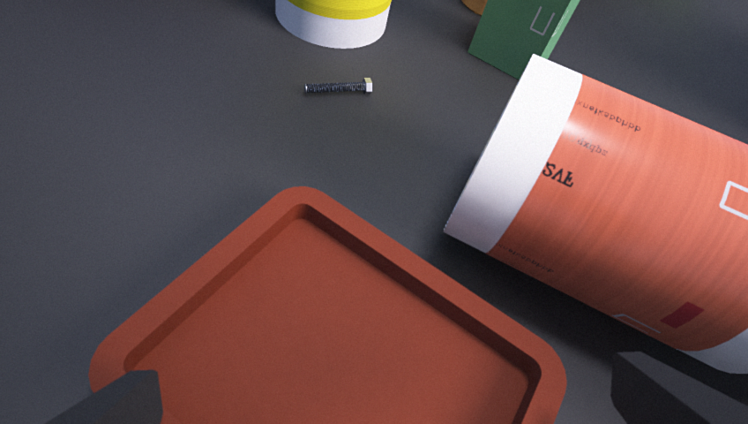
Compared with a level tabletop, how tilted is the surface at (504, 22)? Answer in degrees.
90 deg

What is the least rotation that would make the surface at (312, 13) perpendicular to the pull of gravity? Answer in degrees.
88 deg

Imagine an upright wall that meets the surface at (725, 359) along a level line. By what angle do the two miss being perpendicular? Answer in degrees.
76 deg

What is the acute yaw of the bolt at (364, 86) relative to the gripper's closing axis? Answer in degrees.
15 deg

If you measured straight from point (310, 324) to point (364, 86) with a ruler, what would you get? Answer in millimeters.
114 mm

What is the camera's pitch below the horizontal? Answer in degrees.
51 deg

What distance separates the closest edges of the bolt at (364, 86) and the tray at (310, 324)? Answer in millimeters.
63 mm

